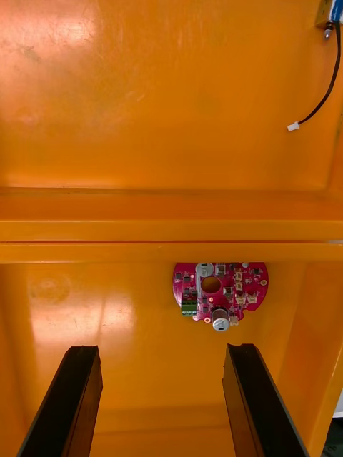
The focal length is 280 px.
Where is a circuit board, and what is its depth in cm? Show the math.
Pixel: (196, 290)
Edges: (174, 294), (266, 293)
Size in the image = √((266 - 174)² + (294 - 293)²) = 92 px
Real size ≈ 8.9 cm
Depth = focal length · real size / size in the image = 280 · 8.9 / 92 = 27.1 cm
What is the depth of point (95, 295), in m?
0.28
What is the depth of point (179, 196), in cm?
23.7
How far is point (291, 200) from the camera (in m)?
0.24
